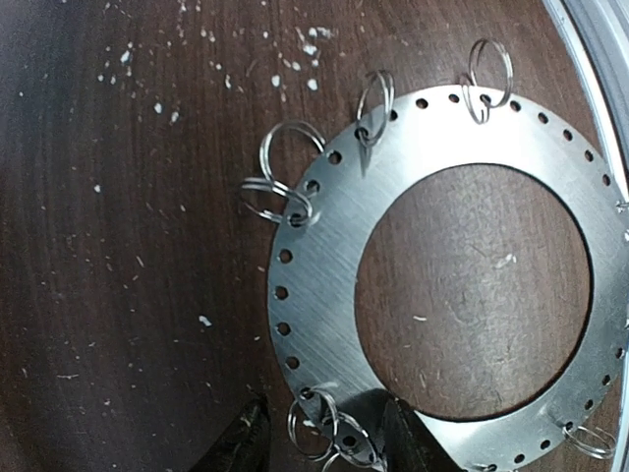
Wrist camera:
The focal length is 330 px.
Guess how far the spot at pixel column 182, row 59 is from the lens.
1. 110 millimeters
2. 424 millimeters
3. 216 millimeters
1.
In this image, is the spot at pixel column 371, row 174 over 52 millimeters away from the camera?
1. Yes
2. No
1.
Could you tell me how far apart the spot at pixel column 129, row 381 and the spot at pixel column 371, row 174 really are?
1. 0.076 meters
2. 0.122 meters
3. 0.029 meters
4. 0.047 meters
2.
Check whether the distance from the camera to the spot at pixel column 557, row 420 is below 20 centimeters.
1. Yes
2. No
1.
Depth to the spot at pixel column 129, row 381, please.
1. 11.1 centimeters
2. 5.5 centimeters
1.
